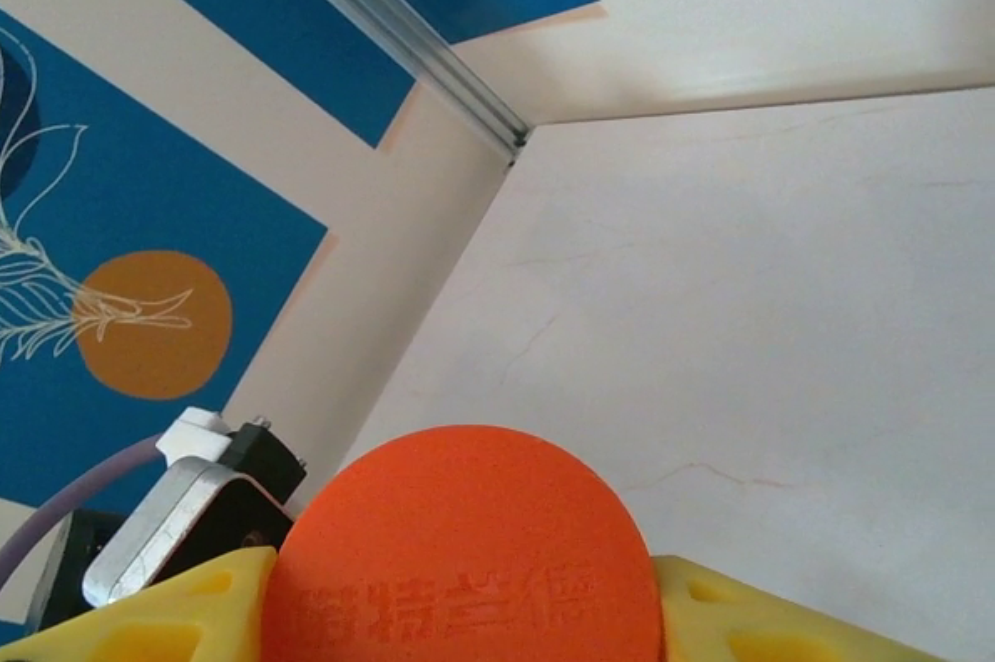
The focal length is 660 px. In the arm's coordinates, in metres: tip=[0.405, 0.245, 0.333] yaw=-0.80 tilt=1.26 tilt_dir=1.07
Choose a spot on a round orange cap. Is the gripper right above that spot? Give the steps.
Round orange cap: pixel (460, 600)
Going straight down, the gripper lands at: (466, 592)
Offset right in the image ≈ 0.013 m
Offset up in the image ≈ -0.007 m
Image right, in the arm's axes = (cos(yaw), sin(yaw)) = (cos(-0.80), sin(-0.80)) = (0.697, -0.717)
Image up, in the arm's axes = (-sin(yaw), cos(yaw)) = (0.717, 0.697)
Move = offset right × image right + offset up × image up = 0.013 × (0.697, -0.717) + (-0.007) × (0.717, 0.697) = (0.004, -0.014) m
Goal = tip + move = (0.405, 0.245) + (0.004, -0.014) = (0.409, 0.231) m
Length of the move = √(0.004² + (-0.014)²) = 0.015 m
Lined up (within 0.02 m)? 0.015 < 0.02, so yes
